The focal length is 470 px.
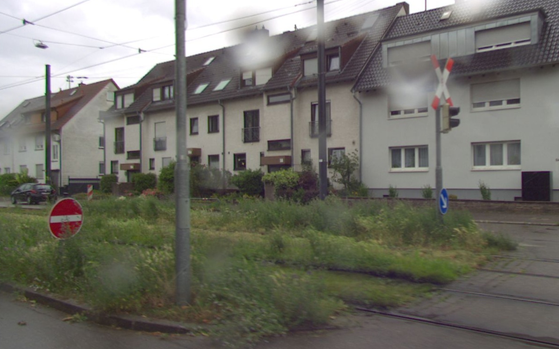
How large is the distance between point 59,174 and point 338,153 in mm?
32059

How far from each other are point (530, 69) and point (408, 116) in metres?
6.37

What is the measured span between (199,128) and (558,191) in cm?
2421

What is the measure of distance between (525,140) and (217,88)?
2240cm

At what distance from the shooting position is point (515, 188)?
19.8m

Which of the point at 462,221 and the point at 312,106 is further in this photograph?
the point at 312,106

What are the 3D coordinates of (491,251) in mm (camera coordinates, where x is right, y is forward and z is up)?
(4124, 8640, -1473)

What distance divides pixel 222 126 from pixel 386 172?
13445 mm

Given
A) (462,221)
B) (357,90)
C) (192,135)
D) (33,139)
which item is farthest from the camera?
(33,139)

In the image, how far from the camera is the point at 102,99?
51747mm

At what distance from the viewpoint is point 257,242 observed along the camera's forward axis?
1099 cm

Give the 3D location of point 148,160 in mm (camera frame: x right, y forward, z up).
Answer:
(-10390, 39022, 1044)

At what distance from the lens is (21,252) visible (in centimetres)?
690

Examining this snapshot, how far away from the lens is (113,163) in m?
42.5

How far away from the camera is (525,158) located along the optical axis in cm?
1957

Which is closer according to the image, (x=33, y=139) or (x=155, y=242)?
(x=155, y=242)

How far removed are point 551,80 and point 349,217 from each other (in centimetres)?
1299

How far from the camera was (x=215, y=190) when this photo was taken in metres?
31.2

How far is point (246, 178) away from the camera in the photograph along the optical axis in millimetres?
29329

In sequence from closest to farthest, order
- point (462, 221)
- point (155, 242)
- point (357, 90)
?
point (462, 221)
point (155, 242)
point (357, 90)

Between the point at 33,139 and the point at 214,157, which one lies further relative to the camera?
the point at 33,139

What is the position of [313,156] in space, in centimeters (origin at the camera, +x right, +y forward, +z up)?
(206, 2770, 103)

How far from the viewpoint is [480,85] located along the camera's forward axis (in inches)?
830
